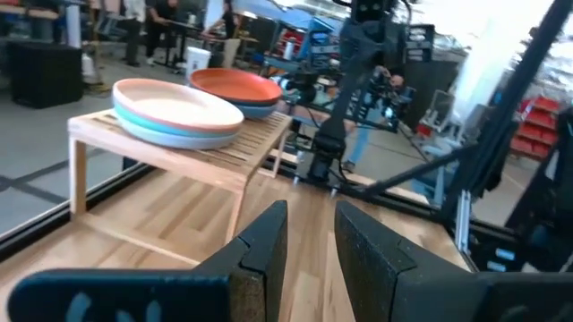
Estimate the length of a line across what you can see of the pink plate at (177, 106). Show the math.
Real span ≈ 17.7 cm
Opposite edges: (112, 88), (240, 123)
Apparent span = sqrt((240 - 112)^2 + (123 - 88)^2) = 133 px
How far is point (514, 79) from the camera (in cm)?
64.6
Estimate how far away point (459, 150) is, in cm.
72.4
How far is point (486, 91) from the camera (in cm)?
418.5
